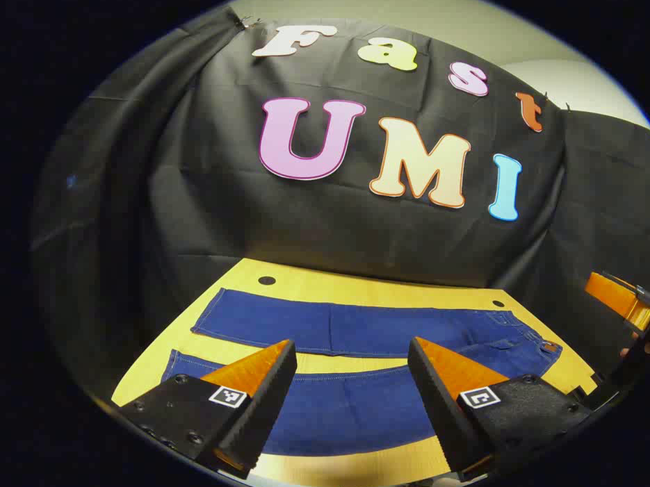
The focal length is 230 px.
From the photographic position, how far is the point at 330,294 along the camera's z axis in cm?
61.8

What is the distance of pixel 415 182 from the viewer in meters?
0.608

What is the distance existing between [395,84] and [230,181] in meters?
0.626

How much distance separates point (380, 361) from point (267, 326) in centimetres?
23.7

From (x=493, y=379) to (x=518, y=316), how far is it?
0.730 m

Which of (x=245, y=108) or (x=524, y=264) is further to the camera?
(x=524, y=264)

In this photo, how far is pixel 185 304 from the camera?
722 mm

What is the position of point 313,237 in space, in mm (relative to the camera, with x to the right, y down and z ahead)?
(-35, -20, 689)

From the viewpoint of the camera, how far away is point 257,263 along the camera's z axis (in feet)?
2.453

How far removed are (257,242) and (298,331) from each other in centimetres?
39.0

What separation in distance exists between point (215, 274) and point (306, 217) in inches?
15.89

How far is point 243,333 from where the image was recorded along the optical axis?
38.5cm

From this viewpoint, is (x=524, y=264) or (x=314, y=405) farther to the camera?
(x=524, y=264)

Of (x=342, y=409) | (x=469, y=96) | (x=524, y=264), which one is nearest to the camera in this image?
(x=342, y=409)

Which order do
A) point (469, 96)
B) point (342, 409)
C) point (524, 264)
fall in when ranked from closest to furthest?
point (342, 409) → point (469, 96) → point (524, 264)

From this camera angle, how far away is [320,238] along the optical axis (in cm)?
68.8

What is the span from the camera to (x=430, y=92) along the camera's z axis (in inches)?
19.99

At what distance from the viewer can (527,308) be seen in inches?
25.22

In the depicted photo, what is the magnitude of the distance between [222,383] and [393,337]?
0.421 meters

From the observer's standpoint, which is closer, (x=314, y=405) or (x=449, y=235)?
(x=314, y=405)

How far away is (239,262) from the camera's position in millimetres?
734

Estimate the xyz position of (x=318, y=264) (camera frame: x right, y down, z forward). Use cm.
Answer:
(-2.4, 7.7, 72.7)

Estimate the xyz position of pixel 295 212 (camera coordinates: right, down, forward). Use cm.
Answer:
(-8.9, -10.6, 66.0)
